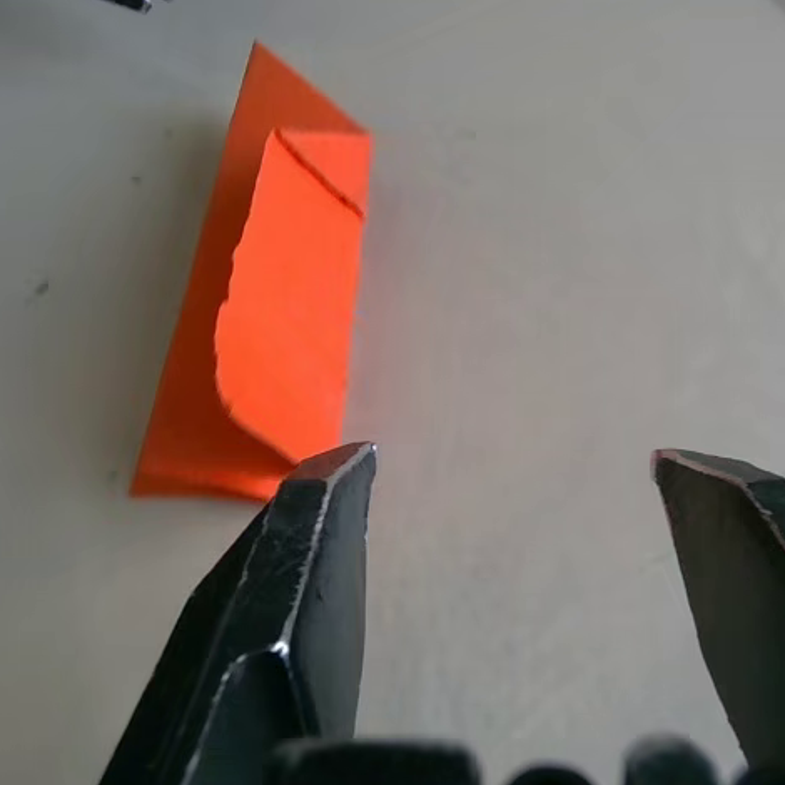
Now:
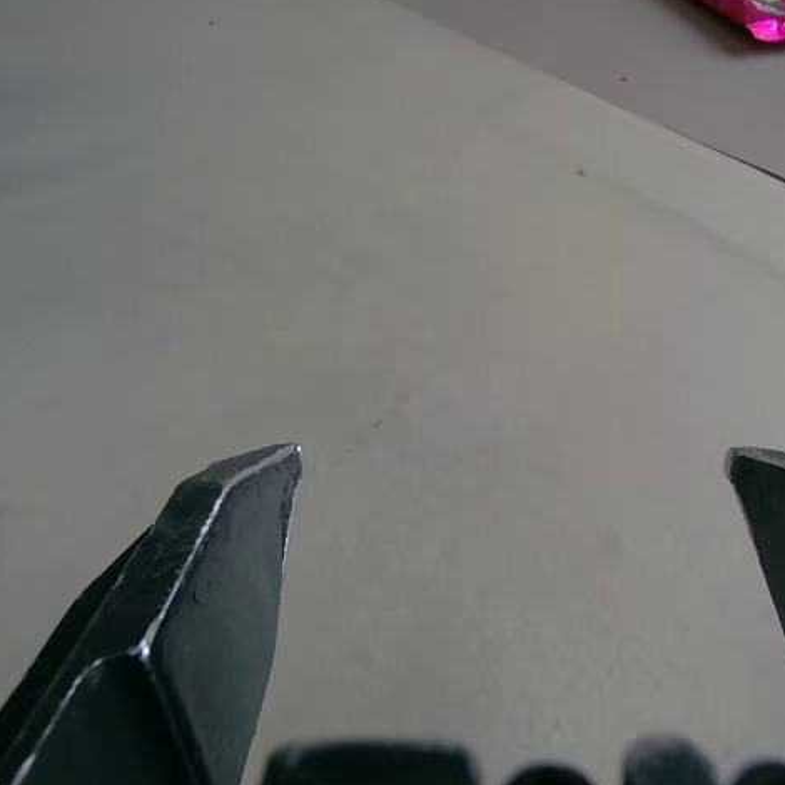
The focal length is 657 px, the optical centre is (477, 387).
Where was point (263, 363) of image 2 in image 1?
[565, 421]
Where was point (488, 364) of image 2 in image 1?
out of view
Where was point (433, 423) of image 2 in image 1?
hidden
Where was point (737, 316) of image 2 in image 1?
out of view
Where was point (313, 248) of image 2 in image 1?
[627, 295]
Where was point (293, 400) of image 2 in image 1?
[593, 478]
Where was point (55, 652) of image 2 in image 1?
on the gripper
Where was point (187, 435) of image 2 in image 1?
[483, 485]
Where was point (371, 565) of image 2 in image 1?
[663, 716]
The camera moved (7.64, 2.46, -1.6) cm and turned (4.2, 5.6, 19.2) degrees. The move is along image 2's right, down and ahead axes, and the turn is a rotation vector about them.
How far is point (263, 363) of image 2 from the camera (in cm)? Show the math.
Same point in image 1: (565, 421)
Lens distortion: small
With the camera's turn undone = (565, 421) rotated by (-4.2, -5.6, -19.2) degrees = (516, 448)
Disparity in x = 516 - 263 = 253 px
Pixels from centre = 516 - 477 = 39 px
Depth = (focal length * move right - pixels from centre * move ahead) / disparity = (657 * 7.64 - 39 * (-1.6)) / 253 = (5019.48 - (-62.4)) / 253 = 5081.88 / 253 = 20.1 cm
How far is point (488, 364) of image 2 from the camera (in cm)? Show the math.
Same point in image 1: out of view, so can't triangulate
Depth by eye: about 19.7 cm
